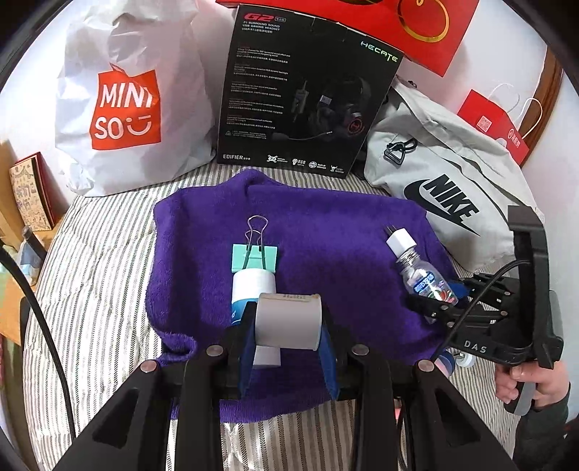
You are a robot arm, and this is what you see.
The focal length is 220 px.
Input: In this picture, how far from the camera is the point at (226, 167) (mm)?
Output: About 299mm.
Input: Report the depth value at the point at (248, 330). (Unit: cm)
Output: About 9cm.
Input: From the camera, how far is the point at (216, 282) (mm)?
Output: About 193mm.
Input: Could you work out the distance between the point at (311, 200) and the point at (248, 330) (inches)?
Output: About 7in.
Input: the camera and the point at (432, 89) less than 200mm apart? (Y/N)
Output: N.
